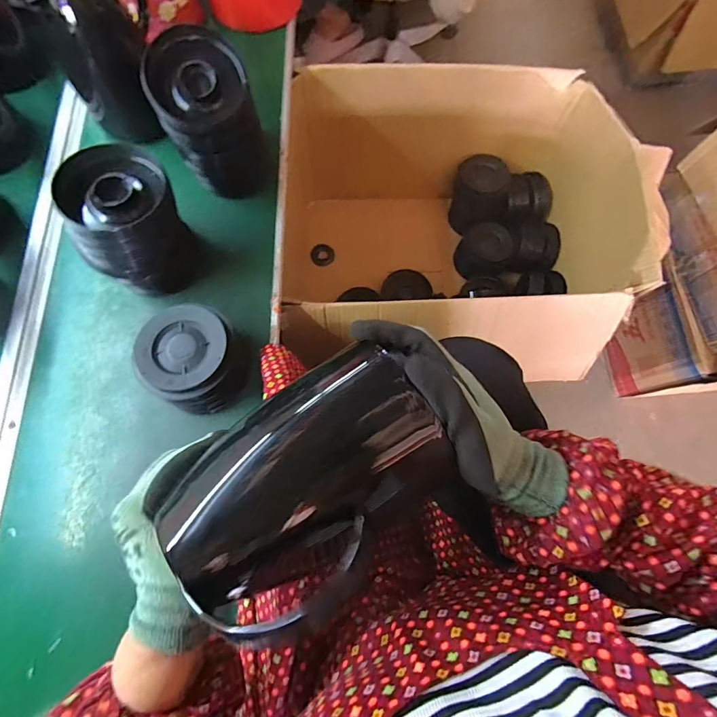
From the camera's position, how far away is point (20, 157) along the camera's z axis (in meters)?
0.644

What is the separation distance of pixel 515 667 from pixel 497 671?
11 millimetres

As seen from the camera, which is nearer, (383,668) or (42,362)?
(383,668)

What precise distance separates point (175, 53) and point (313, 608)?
0.642 meters

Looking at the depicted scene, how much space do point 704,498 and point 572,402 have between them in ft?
3.711

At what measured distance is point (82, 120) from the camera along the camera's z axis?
670 mm

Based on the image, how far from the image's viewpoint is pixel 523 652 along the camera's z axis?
241 millimetres

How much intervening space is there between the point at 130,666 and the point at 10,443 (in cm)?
42.1

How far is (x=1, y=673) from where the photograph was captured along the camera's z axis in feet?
1.534

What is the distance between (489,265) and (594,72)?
1.544m

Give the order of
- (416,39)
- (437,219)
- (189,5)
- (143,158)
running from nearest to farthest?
(143,158)
(189,5)
(437,219)
(416,39)

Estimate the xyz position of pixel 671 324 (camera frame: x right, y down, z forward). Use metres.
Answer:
(0.826, -0.089, 1.066)

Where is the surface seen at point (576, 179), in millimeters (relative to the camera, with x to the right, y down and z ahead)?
(473, -389, 880)

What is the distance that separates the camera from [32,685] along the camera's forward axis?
0.462 metres

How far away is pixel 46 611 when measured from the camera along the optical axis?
489 mm

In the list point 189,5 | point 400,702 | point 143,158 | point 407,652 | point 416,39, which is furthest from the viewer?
point 416,39

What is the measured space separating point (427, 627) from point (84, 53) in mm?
773

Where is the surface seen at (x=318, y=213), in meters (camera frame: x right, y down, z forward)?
(-0.103, -0.369, 1.029)

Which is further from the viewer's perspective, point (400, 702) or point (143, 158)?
point (143, 158)

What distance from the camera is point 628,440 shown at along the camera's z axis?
134.4 cm

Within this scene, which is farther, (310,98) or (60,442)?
(310,98)

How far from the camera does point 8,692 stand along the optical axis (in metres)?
0.461

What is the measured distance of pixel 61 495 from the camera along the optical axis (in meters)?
0.517
